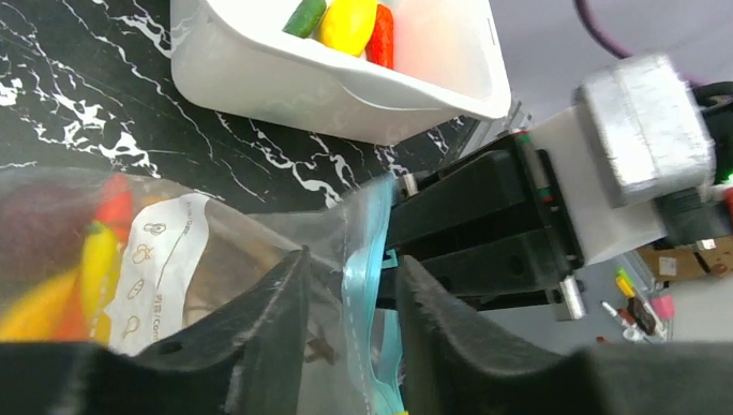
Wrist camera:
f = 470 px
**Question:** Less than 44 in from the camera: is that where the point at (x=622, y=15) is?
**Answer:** yes

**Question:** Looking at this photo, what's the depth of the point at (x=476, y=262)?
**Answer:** 7.2 in

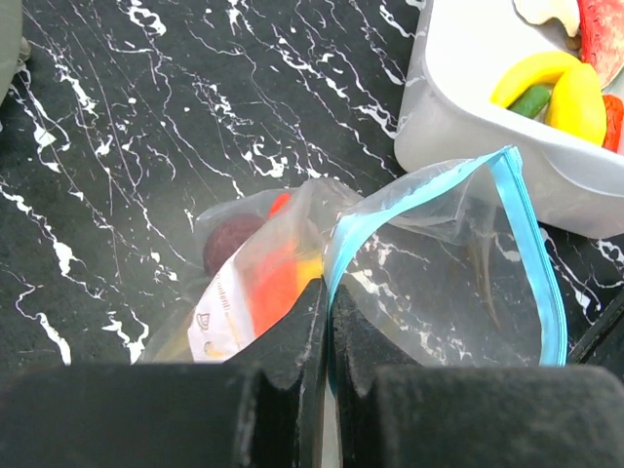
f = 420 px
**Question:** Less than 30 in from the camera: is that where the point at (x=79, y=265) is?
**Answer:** yes

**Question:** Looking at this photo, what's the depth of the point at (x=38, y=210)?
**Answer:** 13.6 in

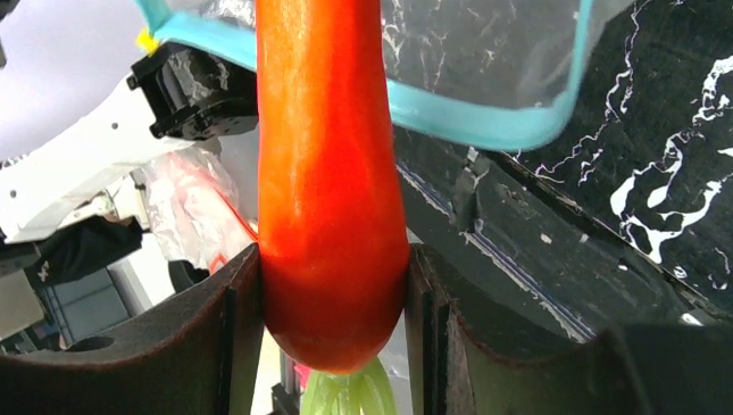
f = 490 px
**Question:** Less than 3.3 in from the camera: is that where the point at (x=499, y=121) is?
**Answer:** no

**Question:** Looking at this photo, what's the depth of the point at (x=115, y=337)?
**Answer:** 3.0 in

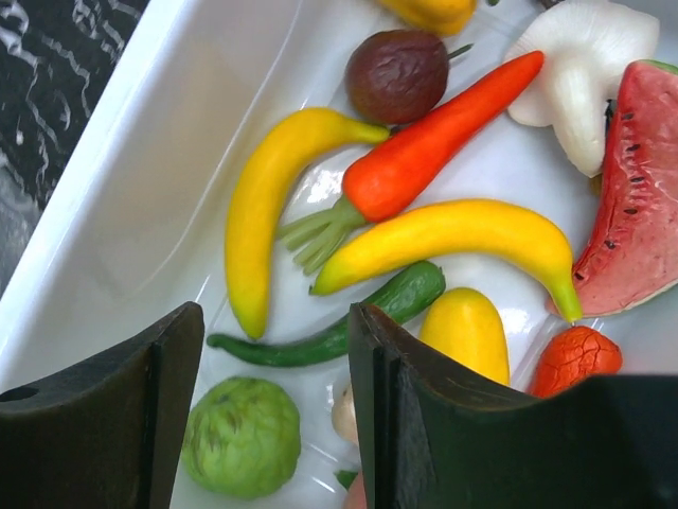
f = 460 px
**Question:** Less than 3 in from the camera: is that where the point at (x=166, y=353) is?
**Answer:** no

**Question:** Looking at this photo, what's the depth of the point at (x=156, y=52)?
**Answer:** 6.6 in

